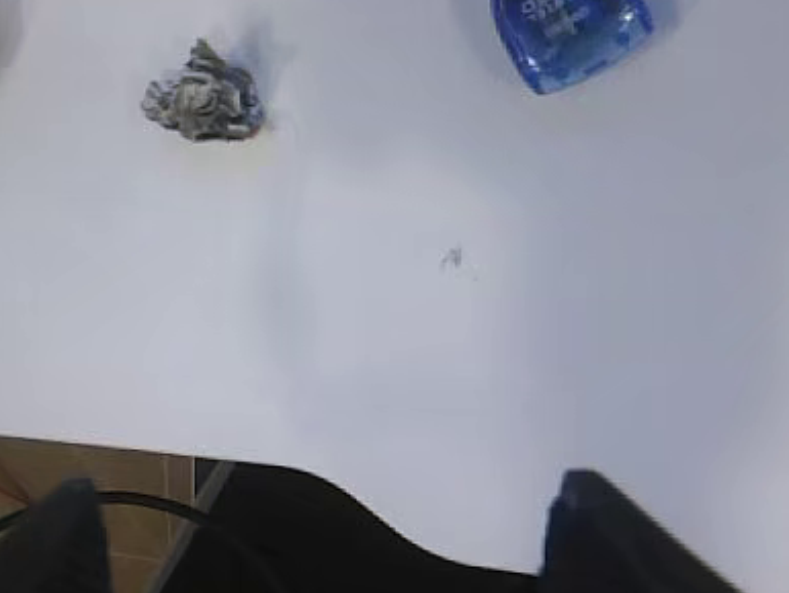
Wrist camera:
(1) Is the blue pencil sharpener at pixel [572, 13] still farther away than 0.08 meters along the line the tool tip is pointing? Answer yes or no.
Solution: yes
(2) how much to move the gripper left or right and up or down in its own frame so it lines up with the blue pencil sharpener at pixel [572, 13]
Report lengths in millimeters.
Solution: right by 71 millimeters, then up by 30 millimeters
